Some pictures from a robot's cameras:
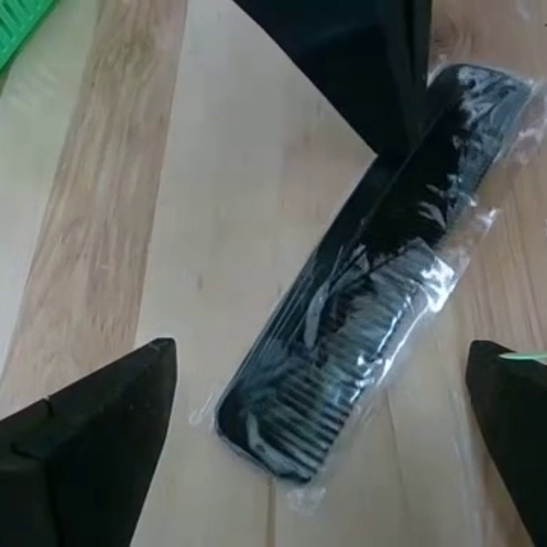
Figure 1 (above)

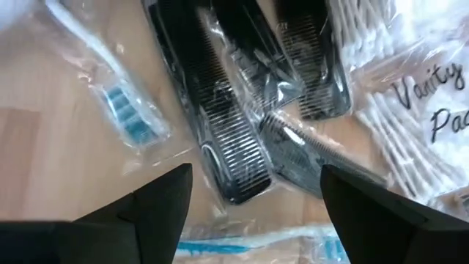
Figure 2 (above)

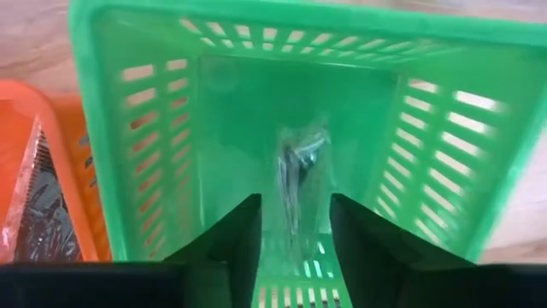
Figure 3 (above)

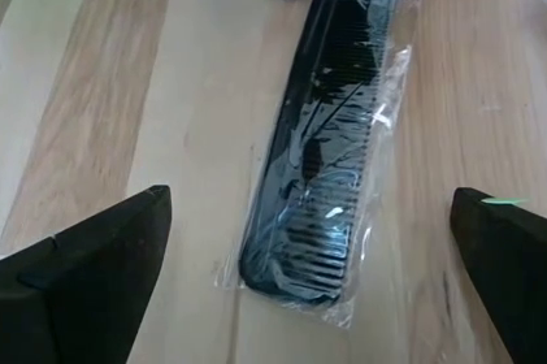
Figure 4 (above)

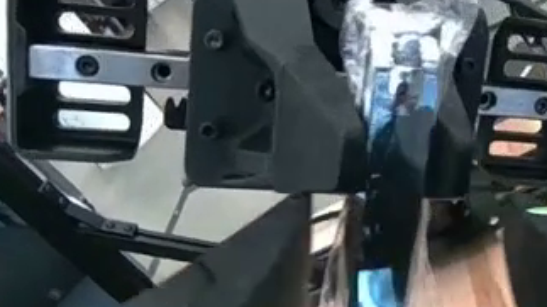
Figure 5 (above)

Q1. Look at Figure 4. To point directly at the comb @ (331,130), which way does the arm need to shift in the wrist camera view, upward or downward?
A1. up

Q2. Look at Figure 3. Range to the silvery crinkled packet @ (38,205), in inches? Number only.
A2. 5

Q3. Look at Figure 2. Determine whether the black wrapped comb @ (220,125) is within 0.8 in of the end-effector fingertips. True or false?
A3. false

